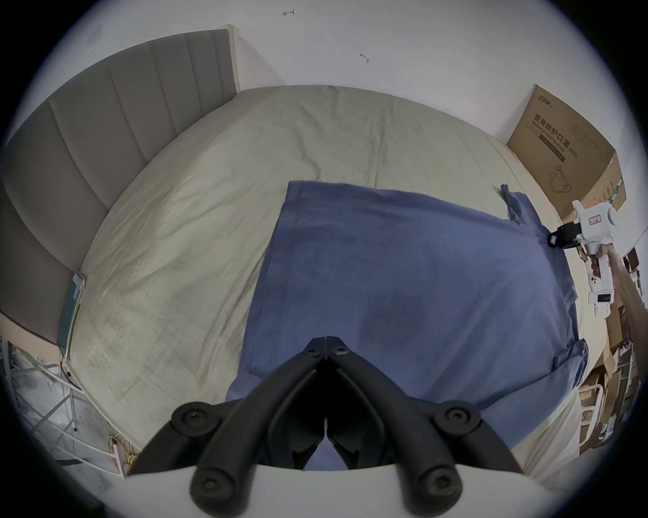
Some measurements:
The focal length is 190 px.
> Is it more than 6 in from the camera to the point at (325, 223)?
yep
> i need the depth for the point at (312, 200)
23.7 cm
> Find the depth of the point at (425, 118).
48.9 cm
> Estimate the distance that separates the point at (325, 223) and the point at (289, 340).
13.3 cm
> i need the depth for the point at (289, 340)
15.7 cm
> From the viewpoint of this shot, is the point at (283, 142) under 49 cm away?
yep
